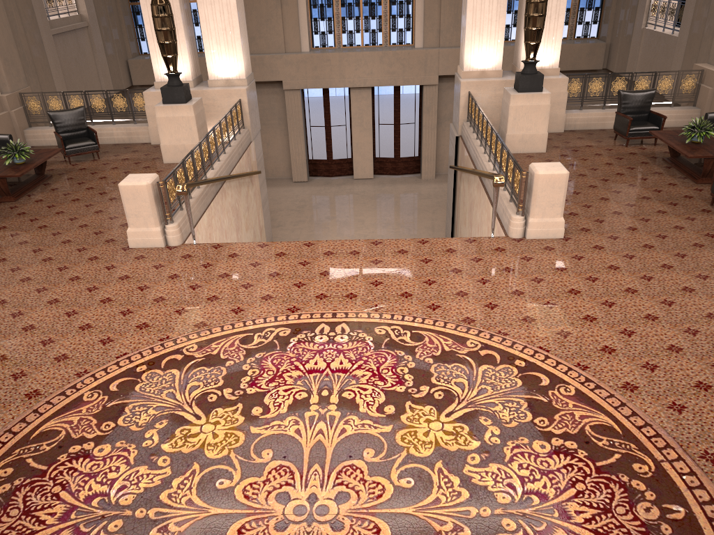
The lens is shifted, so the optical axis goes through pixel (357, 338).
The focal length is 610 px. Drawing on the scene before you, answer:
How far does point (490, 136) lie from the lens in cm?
910

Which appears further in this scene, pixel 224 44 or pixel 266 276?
pixel 224 44

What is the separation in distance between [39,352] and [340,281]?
3.01m

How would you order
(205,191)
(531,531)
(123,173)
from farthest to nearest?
(123,173) > (205,191) > (531,531)

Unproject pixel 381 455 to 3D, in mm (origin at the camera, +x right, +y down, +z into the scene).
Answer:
(169, 826, 4324)

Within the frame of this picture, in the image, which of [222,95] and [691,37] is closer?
[222,95]

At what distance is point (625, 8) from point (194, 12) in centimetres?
1175

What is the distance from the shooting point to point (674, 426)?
4.45 metres

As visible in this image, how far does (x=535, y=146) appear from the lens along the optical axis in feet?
34.3

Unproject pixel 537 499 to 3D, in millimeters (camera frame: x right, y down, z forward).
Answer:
(1152, 1035, 3925)

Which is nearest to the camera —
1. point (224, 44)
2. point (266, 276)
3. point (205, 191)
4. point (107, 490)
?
point (107, 490)

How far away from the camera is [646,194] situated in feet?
28.1

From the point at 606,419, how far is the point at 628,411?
8.2 inches

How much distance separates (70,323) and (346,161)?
1444cm

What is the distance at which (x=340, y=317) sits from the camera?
236 inches

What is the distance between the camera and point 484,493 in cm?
398

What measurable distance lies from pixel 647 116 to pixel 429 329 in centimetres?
769

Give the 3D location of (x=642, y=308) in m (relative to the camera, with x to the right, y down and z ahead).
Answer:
(2.75, -0.29, 5.91)

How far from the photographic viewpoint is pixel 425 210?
16.7m

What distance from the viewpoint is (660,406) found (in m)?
4.66

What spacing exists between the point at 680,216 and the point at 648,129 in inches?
134

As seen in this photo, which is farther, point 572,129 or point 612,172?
point 572,129

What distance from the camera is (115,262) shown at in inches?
287
